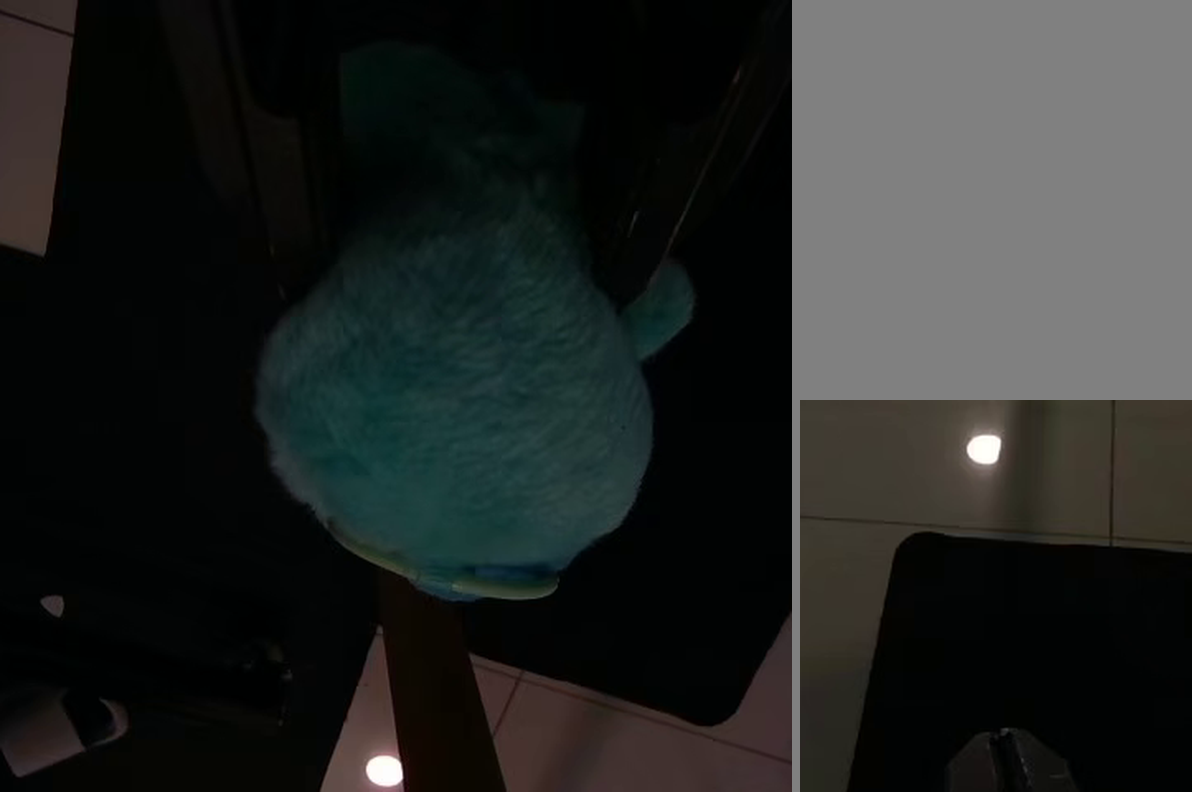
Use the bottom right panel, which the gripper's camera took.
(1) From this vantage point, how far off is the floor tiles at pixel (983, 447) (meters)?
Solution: 1.121 meters
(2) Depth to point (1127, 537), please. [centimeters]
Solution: 100.6 centimeters
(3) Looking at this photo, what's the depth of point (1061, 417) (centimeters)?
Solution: 116.0 centimeters
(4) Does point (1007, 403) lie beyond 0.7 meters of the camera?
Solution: Yes
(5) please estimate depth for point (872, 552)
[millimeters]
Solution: 1000 millimeters
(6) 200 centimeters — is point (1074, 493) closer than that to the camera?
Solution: Yes
